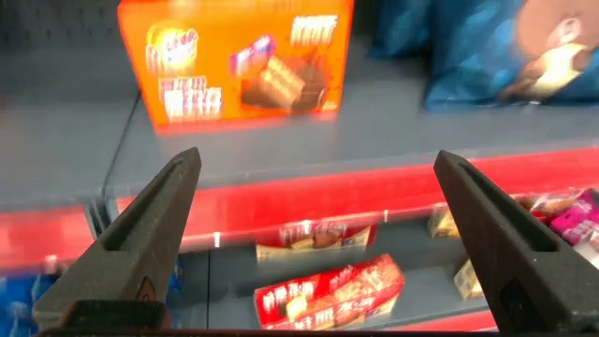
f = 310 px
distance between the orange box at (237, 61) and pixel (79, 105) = 18.3 centimetres
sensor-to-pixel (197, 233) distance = 24.3 centimetres
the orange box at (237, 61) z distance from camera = 26.4 centimetres
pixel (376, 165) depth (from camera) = 25.7 centimetres
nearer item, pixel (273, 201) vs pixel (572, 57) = Pixel (273, 201)
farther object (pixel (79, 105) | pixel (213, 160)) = Pixel (79, 105)
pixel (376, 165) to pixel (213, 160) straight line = 13.6 centimetres
